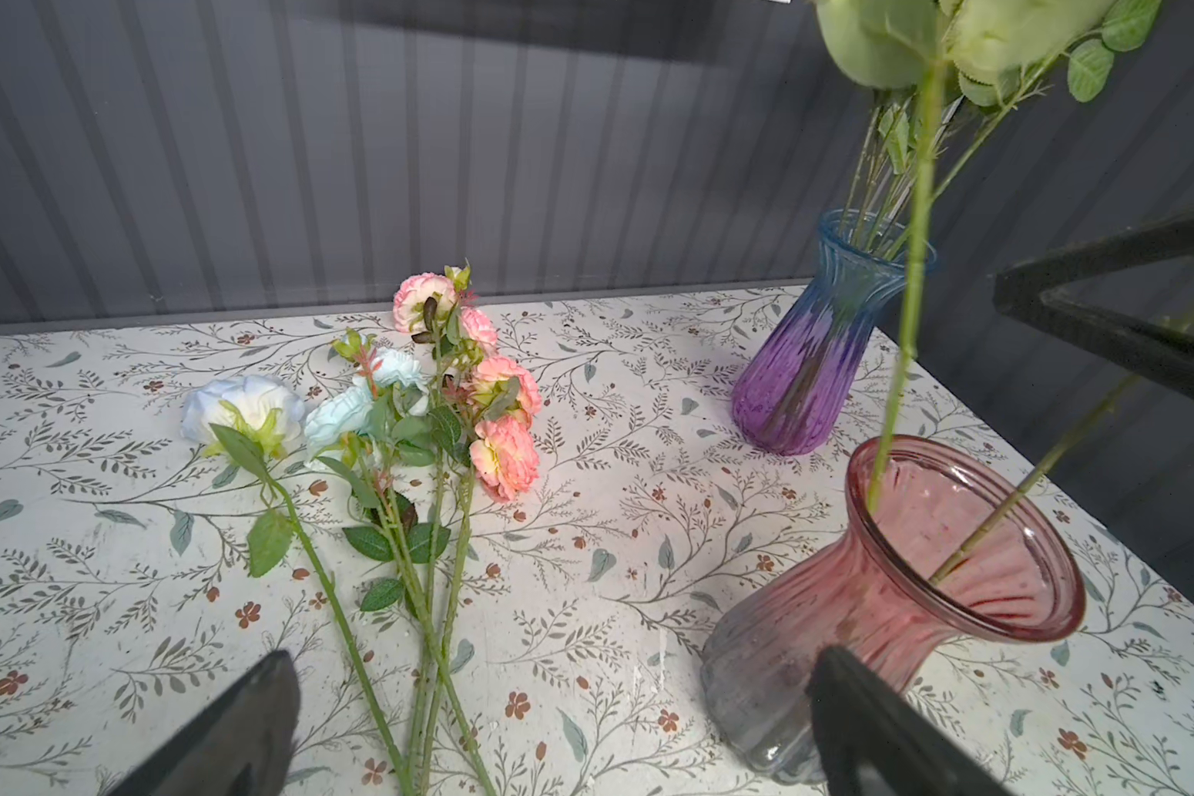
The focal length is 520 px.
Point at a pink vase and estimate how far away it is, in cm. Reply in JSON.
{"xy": [858, 597], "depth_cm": 24.8}
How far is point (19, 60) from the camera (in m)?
0.43
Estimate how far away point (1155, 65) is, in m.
0.53
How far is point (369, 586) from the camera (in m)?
0.39
